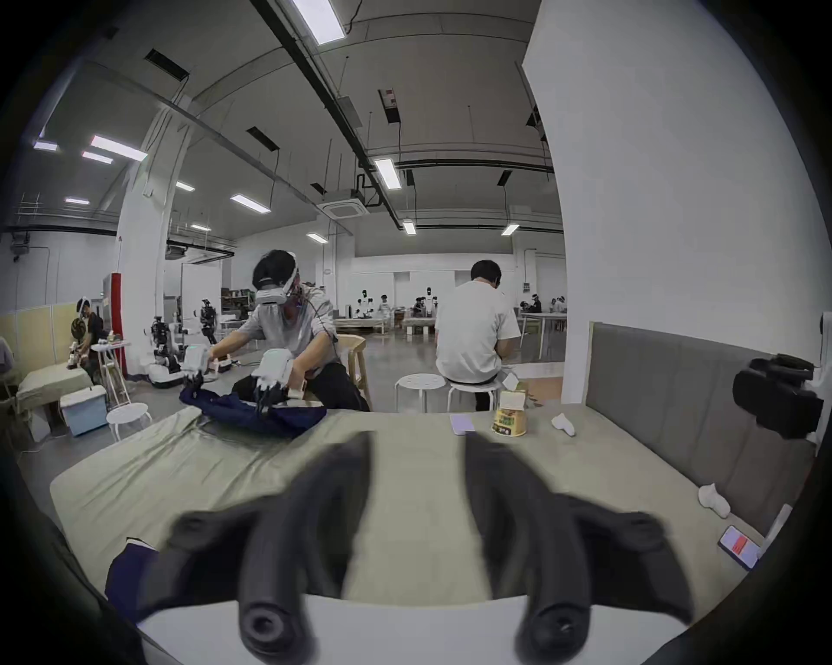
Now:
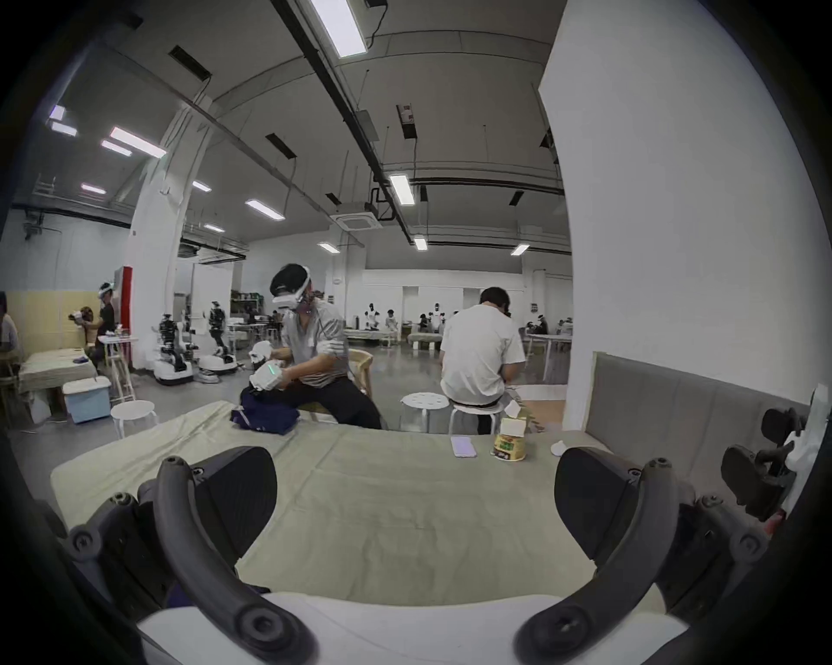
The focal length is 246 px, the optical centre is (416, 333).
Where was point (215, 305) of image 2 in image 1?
[205, 303]
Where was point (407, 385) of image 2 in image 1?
[402, 369]
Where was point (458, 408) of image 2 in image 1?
[455, 386]
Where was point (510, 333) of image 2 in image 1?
[504, 308]
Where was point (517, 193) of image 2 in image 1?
[504, 172]
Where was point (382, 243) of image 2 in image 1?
[370, 229]
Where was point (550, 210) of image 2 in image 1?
[539, 189]
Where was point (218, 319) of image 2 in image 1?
[210, 317]
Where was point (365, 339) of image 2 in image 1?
[358, 327]
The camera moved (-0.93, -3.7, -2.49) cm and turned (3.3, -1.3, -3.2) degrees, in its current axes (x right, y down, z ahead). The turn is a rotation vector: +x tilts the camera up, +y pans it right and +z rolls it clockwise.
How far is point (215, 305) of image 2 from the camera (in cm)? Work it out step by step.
In image 1: (205, 303)
Lens distortion: too large to triangulate
Estimated depth ≈ 312.4 cm
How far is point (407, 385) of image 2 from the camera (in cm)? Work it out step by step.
In image 1: (402, 369)
Lens distortion: small
Corrected for the turn = (402, 369) rotated by (-3.3, 1.3, 3.2) degrees = (405, 383)
Shift in x = 405 − 407 = -2 px, too small to triangulate
Estimated depth ≈ 388.0 cm
